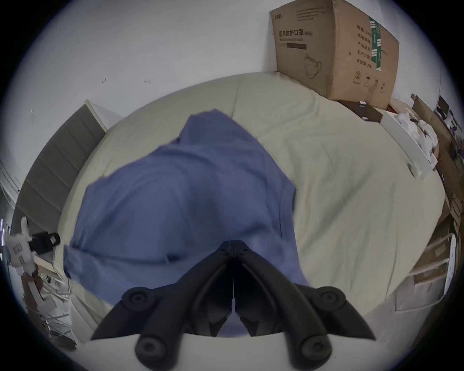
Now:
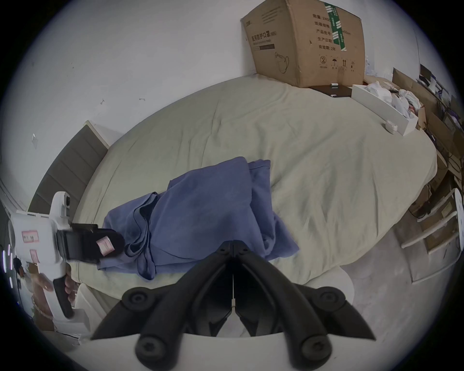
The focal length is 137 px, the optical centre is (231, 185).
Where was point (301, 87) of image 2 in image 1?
[330, 99]
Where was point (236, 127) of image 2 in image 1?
[262, 141]
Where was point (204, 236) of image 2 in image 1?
hidden
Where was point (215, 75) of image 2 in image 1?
[231, 66]
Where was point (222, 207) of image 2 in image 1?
hidden
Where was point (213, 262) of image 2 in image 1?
on the gripper
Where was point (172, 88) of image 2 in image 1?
[182, 74]
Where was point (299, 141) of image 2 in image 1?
[337, 179]
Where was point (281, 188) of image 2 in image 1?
[316, 246]
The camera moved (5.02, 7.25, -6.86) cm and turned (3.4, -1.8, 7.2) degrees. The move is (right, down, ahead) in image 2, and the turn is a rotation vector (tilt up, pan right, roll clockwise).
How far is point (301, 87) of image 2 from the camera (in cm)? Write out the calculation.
In image 1: (330, 99)
Lens distortion: too large to triangulate
Estimated depth ≈ 47.0 cm
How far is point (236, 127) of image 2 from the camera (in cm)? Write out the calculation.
In image 1: (262, 141)
Lens distortion: small
Corrected for the turn = (262, 141) rotated by (-3.4, 1.8, -7.2) degrees = (261, 146)
Shift in x = 261 - 236 = 25 px
Pixels from centre = 261 - 231 = 30 px
Depth = (focal length · move right - pixels from centre · move ahead) / shift = (137 · 5.02 - 30 · (-6.86)) / 25 = (687.74 - (-205.8)) / 25 = 893.54 / 25 = 35.7 cm
